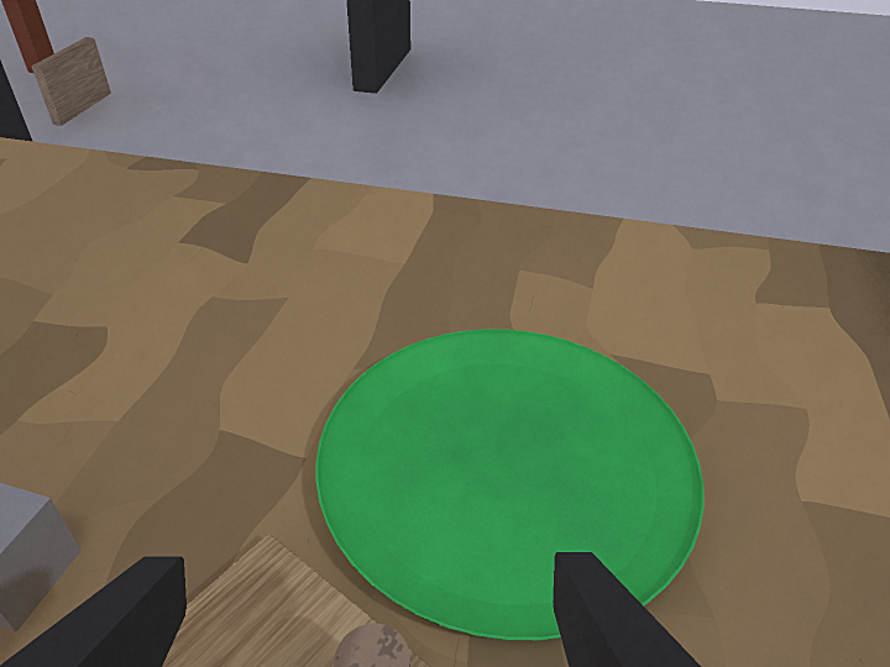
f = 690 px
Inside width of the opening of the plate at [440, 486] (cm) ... 16.1 centimeters
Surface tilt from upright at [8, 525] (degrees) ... 90 degrees
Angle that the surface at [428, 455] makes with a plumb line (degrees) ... 90 degrees
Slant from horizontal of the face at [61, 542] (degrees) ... 90 degrees
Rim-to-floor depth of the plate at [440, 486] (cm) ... 0.9 centimeters
